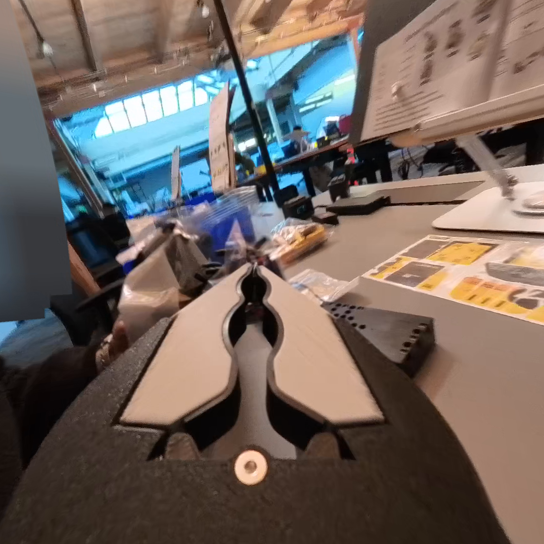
Estimate the camera's range to the spot at pixel (x=293, y=144). (Unit: cm) Answer: 493.4
Distance of the spot at pixel (x=307, y=317) from camera < 5 cm? Answer: No
Quick one: how much further out is the spot at pixel (x=91, y=63) than the spot at pixel (x=382, y=269), in cm? Answer: 427.7
What distance is the spot at pixel (x=370, y=16) from the camera at, in cm? Answer: 46.1
does the spot at pixel (x=108, y=96) sit further than 220 cm away from the lens Answer: Yes
Let me know whether the spot at pixel (x=252, y=329) is farther from the camera than 20 cm. Answer: Yes
For the log: distance between the spot at pixel (x=252, y=329) and the spot at pixel (x=108, y=96), in cm? Answer: 641.7
how far is it the spot at pixel (x=293, y=144) to the spot at pixel (x=370, y=16)
(Unit: cm) Answer: 480.8
